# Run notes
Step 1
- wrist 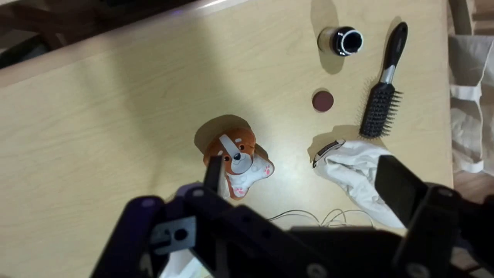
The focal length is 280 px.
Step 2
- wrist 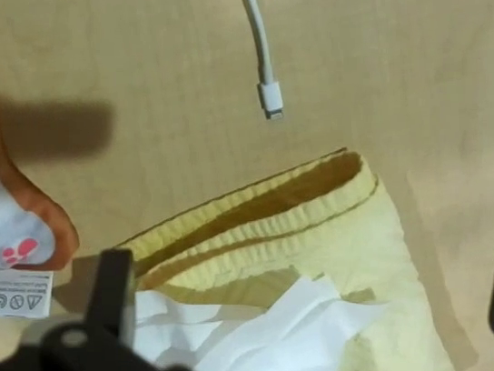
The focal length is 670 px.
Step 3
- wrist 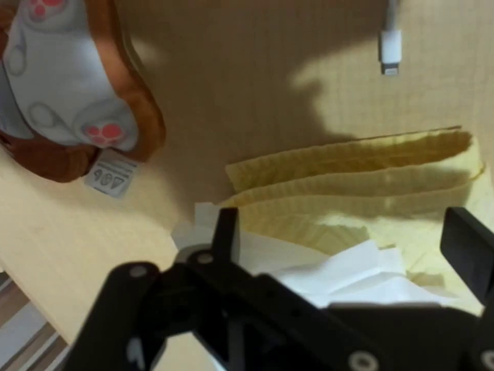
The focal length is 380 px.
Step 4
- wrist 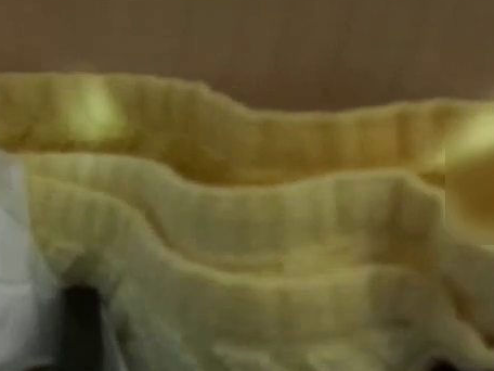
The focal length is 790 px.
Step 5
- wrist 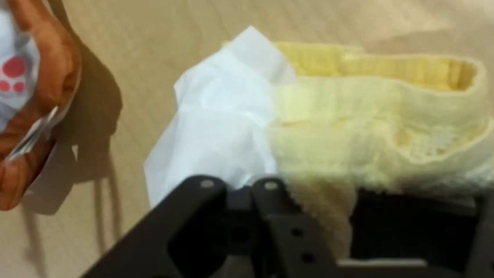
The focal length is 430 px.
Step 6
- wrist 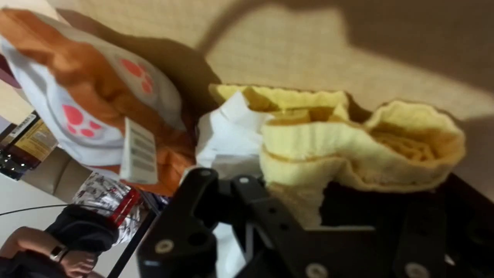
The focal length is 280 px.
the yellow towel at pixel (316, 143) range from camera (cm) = 11.5
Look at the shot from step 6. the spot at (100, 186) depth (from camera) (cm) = 132.8
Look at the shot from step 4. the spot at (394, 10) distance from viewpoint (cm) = 13.9
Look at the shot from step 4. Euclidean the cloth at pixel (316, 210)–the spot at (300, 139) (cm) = 1.3
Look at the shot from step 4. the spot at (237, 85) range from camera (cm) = 15.3
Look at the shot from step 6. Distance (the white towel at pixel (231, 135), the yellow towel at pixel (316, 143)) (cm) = 4.6
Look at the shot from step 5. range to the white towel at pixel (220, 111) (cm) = 15.1
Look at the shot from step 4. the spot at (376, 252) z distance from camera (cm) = 14.7
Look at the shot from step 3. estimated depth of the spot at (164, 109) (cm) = 25.1
